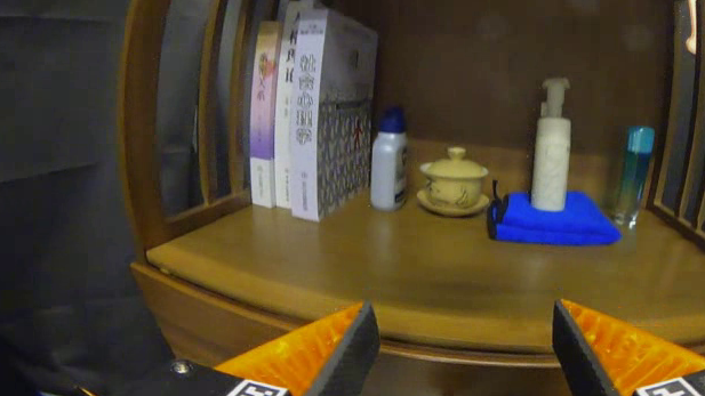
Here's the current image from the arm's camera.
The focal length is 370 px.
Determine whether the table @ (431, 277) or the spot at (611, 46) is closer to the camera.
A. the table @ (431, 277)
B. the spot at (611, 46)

A.

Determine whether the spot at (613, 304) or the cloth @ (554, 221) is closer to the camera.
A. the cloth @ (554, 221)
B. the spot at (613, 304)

B.

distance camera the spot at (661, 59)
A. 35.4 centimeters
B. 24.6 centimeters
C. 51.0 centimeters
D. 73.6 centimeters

A.

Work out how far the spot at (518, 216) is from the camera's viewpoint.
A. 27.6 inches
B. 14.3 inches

B.

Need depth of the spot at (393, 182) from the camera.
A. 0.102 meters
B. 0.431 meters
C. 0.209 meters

B.

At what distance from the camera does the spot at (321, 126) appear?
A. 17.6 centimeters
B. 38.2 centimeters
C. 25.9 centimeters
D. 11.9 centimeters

B.

